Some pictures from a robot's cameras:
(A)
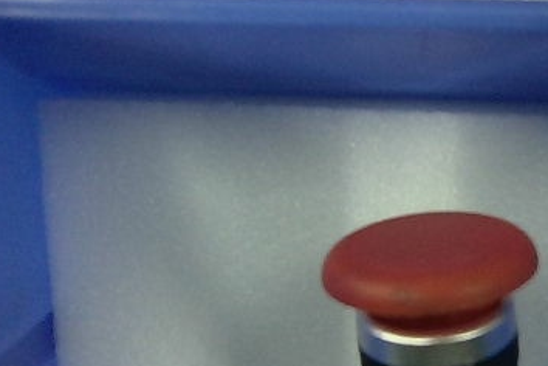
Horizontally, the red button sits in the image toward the right.
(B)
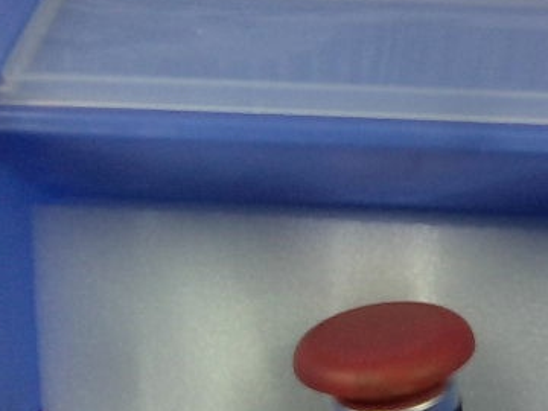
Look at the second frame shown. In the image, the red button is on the right.
